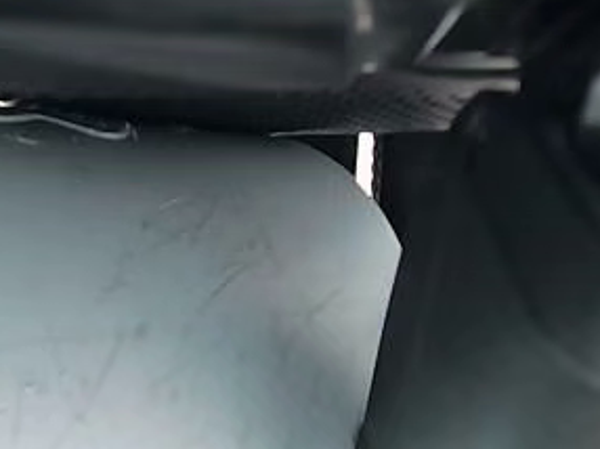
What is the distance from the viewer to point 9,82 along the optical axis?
0.063 m

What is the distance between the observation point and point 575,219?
4.4 centimetres

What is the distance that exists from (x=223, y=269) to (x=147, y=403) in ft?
0.059

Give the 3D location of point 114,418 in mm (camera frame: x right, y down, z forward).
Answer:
(-18, 19, 59)

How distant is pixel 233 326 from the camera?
2.76 inches

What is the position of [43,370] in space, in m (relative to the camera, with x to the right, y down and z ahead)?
(-0.025, 0.014, 0.057)

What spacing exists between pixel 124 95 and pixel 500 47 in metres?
0.037

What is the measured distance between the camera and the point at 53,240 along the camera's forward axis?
0.063m

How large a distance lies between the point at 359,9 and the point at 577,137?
19 millimetres

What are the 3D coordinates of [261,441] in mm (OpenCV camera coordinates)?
(-4, 24, 68)

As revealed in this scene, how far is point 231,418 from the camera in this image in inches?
2.63

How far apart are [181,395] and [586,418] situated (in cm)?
3.8

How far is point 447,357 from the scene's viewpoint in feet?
0.174

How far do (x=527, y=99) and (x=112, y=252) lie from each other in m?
0.041

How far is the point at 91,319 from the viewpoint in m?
0.061

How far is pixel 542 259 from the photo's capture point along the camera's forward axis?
46 millimetres

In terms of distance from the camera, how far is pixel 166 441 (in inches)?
2.44
